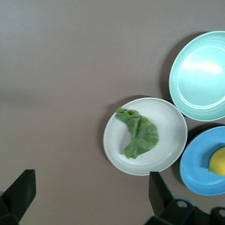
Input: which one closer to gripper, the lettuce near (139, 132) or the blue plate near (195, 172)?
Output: the lettuce
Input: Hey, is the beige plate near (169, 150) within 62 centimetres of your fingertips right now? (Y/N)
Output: Y
